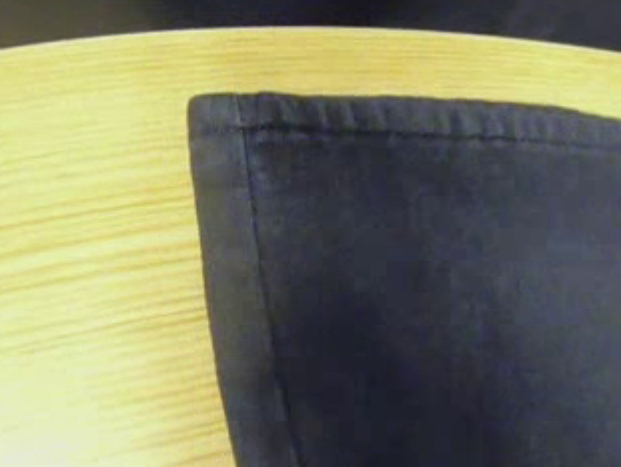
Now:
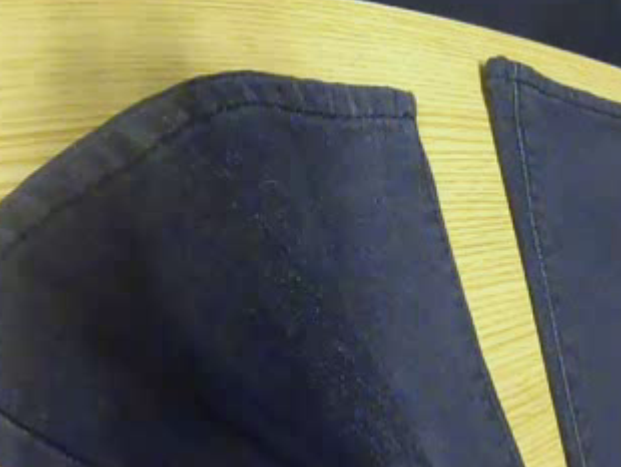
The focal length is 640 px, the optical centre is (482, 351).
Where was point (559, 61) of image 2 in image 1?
out of view
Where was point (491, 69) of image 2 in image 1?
out of view
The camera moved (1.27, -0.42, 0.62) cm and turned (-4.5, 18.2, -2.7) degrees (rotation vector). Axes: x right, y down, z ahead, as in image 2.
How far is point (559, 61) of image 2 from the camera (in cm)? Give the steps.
In image 1: out of view, so can't triangulate
Estimated depth ≈ 37.8 cm
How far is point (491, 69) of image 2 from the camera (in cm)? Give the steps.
In image 1: out of view, so can't triangulate
Estimated depth ≈ 30.6 cm
